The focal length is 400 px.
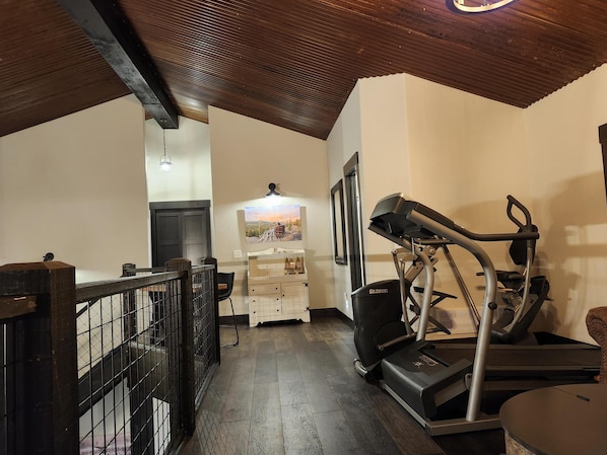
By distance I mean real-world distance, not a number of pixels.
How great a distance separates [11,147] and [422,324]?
672 cm

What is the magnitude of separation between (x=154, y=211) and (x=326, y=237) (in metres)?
3.26

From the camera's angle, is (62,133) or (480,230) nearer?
(480,230)

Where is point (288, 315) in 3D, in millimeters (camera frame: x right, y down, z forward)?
(-215, 1304, 5984)

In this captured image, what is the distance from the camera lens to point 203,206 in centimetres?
748

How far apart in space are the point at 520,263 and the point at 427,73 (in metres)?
2.11

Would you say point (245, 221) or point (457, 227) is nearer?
point (457, 227)

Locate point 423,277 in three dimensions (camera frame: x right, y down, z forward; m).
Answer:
(1.19, 0.49, 3.97)

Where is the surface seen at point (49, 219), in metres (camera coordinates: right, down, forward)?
(-3.97, -0.13, 6.36)

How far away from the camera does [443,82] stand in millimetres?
4106

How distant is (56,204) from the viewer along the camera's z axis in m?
6.39

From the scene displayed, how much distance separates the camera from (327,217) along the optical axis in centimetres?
660

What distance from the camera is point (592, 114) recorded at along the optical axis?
339 cm

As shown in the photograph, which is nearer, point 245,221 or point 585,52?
point 585,52

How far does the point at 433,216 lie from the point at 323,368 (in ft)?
6.55

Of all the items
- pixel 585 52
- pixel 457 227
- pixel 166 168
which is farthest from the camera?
pixel 166 168

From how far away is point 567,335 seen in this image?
150 inches

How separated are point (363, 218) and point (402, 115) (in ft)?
3.70

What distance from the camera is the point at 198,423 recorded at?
8.52 ft

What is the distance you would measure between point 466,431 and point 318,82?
12.1 feet

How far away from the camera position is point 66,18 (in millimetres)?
4319

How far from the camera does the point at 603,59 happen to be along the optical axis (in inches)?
125

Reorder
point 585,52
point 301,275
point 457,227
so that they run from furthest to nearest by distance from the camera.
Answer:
1. point 301,275
2. point 585,52
3. point 457,227
